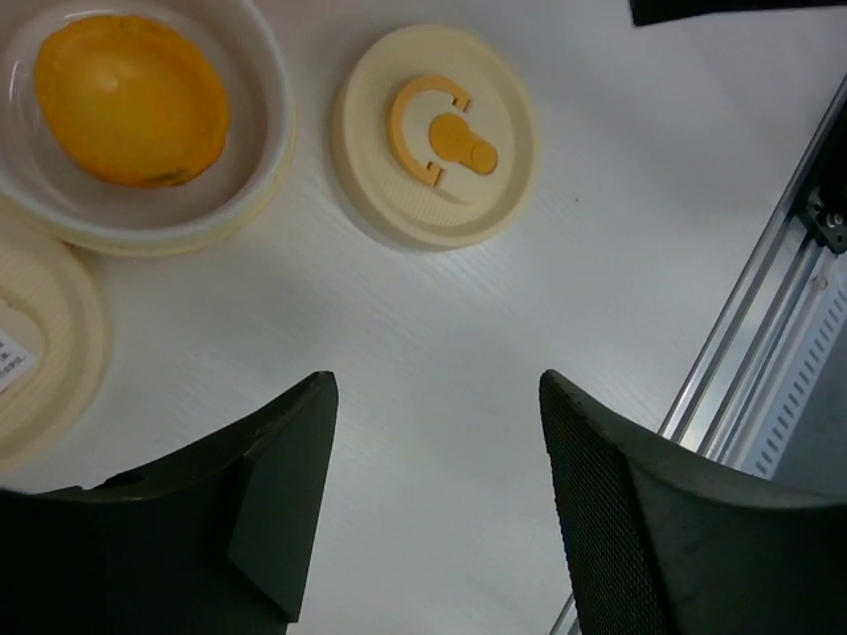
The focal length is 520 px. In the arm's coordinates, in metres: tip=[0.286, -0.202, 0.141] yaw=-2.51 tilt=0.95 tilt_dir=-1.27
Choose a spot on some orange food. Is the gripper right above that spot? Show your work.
Orange food: pixel (134, 102)
Spot straight below the gripper: (336, 357)
Gap right in the picture ≈ -0.086 m
Gap up in the picture ≈ 0.101 m
Picture right, in the arm's axes = (cos(yaw), sin(yaw)) = (cos(-2.51), sin(-2.51)) = (-0.807, -0.590)
Picture up, in the arm's axes = (-sin(yaw), cos(yaw)) = (0.590, -0.807)
Move = gap right · picture right + gap up · picture up = -0.086 · (-0.807, -0.590) + 0.101 · (0.590, -0.807) = (0.129, -0.031) m
New position = tip + move = (0.286, -0.202) + (0.129, -0.031) = (0.415, -0.233) m
Length of the move = √(0.129² + (-0.031)²) = 0.133 m
Lined up (within 0.02 m)? 0.133 ≥ 0.02, so no
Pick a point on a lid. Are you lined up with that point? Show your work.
Lid: pixel (433, 122)
Spot straight below the gripper: (336, 357)
Gap right in the picture ≈ 0.046 m
Gap up in the picture ≈ 0.121 m
Picture right, in the arm's axes = (cos(yaw), sin(yaw)) = (cos(-2.51), sin(-2.51)) = (-0.807, -0.590)
Picture up, in the arm's axes = (-sin(yaw), cos(yaw)) = (0.590, -0.807)
Move = gap right · picture right + gap up · picture up = 0.046 · (-0.807, -0.590) + 0.121 · (0.590, -0.807) = (0.034, -0.125) m
New position = tip + move = (0.286, -0.202) + (0.034, -0.125) = (0.320, -0.327) m
Length of the move = √(0.034² + (-0.125)²) = 0.130 m
Lined up (within 0.02 m)? 0.130 ≥ 0.02, so no
